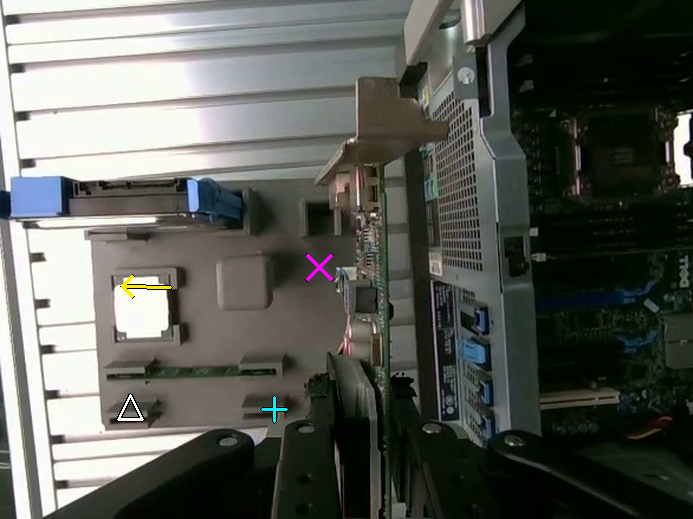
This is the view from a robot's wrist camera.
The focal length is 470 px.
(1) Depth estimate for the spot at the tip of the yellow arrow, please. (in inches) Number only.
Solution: 14.6
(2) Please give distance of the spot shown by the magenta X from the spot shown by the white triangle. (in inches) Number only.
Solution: 7.6
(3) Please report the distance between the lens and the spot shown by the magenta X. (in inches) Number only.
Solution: 15.5
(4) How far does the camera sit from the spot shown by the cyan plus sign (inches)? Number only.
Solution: 14.7
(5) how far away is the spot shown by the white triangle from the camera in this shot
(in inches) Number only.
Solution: 14.8
